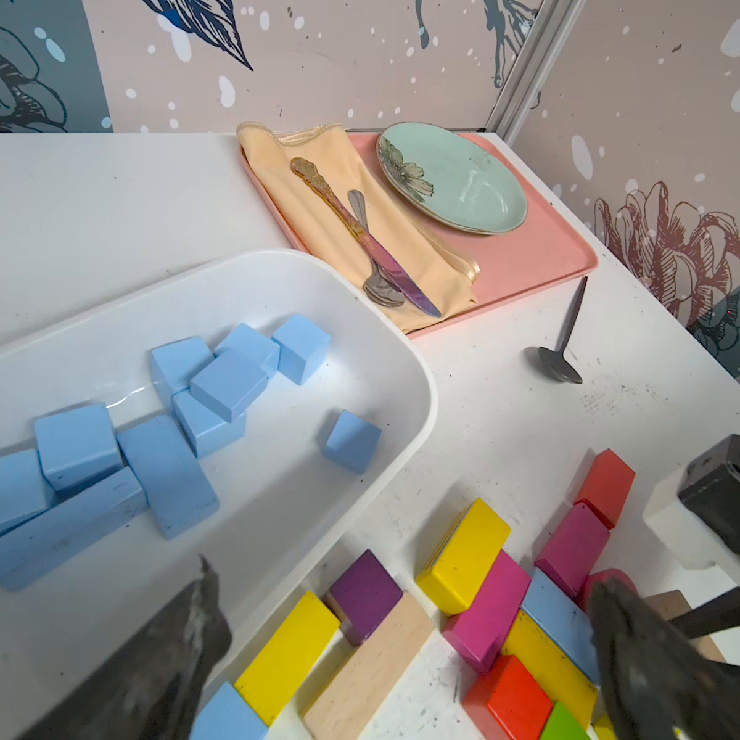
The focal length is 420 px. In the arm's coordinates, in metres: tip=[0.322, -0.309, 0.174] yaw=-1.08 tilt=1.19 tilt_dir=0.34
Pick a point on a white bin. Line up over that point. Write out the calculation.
White bin: at (390, 359)
Spot straight below the gripper: (300, 668)
Offset right in the picture: about 0.032 m
Offset up in the picture: about 0.162 m
Picture right, in the arm's axes = (cos(yaw), sin(yaw)) = (cos(-1.08), sin(-1.08)) = (0.471, -0.882)
Picture up, in the arm's axes = (-sin(yaw), cos(yaw)) = (0.882, 0.471)
Move = offset right * picture right + offset up * picture up = 0.032 * (0.471, -0.882) + 0.162 * (0.882, 0.471) = (0.158, 0.048) m
Goal = tip + move = (0.322, -0.309) + (0.158, 0.048) = (0.480, -0.261) m
Distance to move = sqrt(0.158^2 + 0.048^2) = 0.165 m
Lined up to begin with (within 0.02 m)? 0.165 >= 0.02, so no
